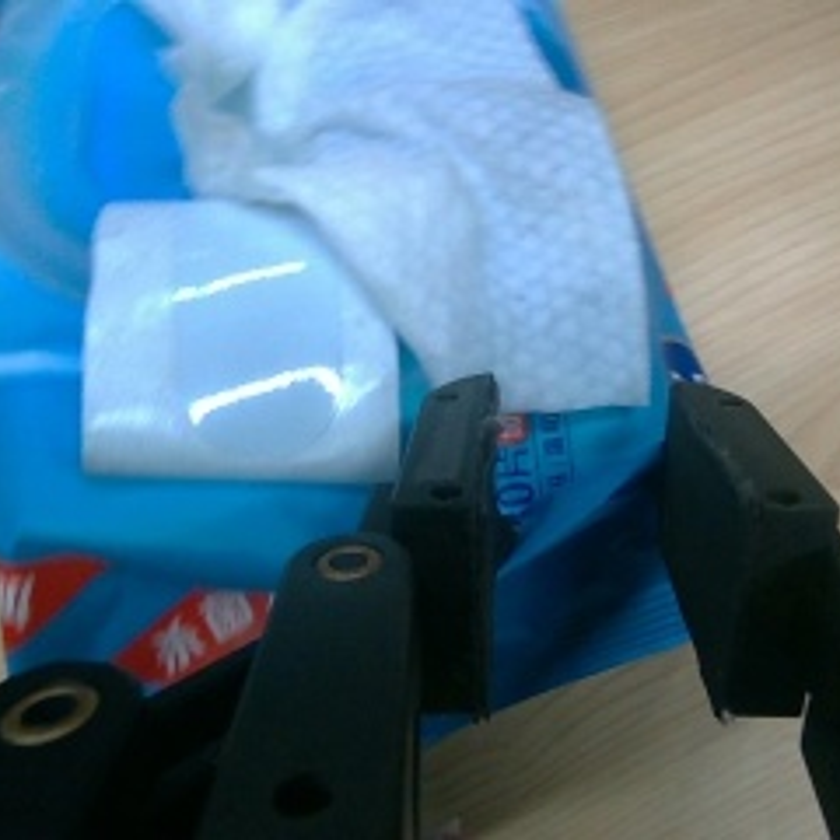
Suppose a camera move to centre the white wipe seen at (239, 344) is too large. Which side of centre will the white wipe end up on, left or right?
=> right
Nudging the blue pack so it sits further from the image's vertical centre line means moving it which way, left or right?
=> left
If I push the blue pack from its left side, will it move away from the centre or toward the centre of the photo?
=> toward the centre
